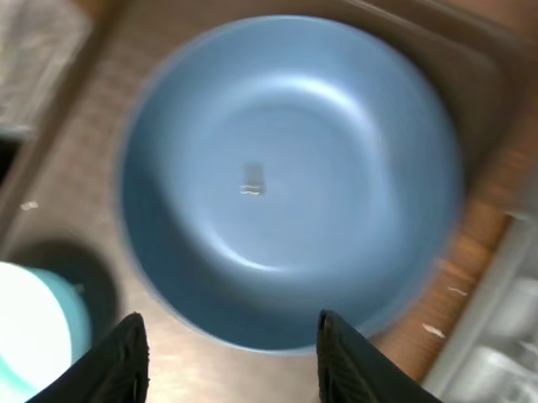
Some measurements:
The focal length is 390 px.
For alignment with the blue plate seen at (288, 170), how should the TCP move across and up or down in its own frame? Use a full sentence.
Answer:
To line the gripper up with the blue plate seen at (288, 170) in its own frame, it should move 43 mm right and 20 mm down.
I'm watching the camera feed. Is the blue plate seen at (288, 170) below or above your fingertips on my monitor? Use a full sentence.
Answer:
In the picture, the blue plate seen at (288, 170) is above the fingertips.
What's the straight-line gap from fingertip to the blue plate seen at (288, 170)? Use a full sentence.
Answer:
The distance from the fingertips to the blue plate is 192 mm.
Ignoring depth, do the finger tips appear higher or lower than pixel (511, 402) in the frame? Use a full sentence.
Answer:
In the frame, the finger tips appear higher than pixel (511, 402).
